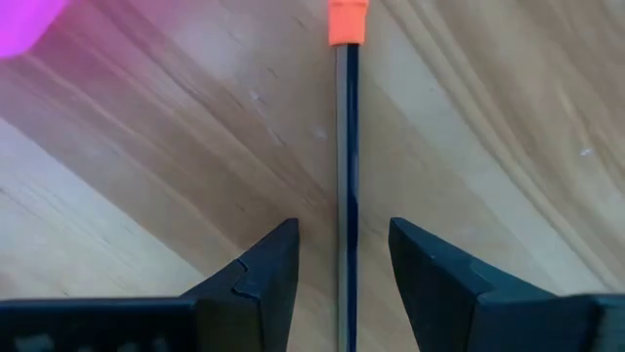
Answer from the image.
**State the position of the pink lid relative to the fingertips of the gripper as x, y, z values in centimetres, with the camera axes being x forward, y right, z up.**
[-2.0, -9.3, 6.4]

